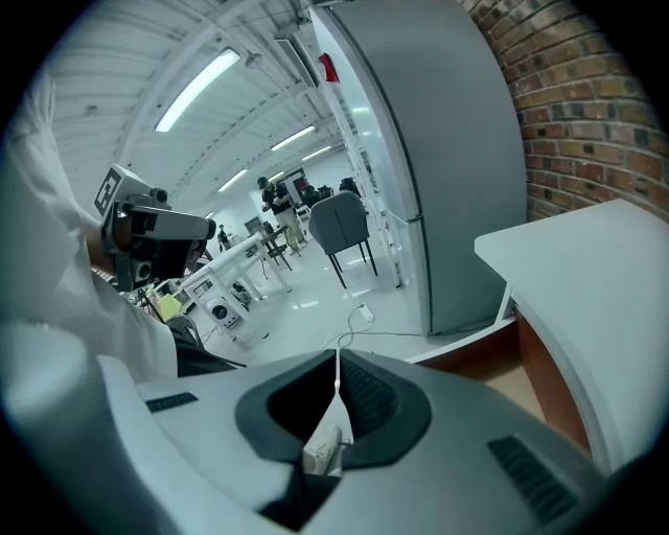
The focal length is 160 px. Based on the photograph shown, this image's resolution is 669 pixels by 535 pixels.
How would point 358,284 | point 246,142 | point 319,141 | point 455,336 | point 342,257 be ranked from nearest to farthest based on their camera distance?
point 455,336, point 358,284, point 342,257, point 246,142, point 319,141

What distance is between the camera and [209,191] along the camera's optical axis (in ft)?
11.627

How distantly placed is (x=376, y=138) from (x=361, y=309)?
1047 mm

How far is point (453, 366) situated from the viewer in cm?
25.0

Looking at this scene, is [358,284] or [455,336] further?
[358,284]

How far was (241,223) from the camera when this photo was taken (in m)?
4.277

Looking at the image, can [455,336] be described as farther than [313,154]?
No

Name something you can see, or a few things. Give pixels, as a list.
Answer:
- pale shoe [322,448]

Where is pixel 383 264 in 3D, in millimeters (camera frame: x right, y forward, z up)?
(466, 1600, 79)

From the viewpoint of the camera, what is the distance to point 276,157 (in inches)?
136.19

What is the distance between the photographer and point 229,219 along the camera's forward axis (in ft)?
13.694

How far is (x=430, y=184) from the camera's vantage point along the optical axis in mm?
407

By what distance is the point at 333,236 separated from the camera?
1177mm

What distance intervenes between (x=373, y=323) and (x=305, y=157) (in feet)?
14.164

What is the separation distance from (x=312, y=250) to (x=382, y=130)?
261.7 centimetres

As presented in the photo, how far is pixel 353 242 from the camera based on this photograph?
1256mm

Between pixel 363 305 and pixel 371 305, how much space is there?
0.065 meters

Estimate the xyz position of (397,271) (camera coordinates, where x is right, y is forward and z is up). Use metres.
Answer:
(0.468, 1.194, 0.011)
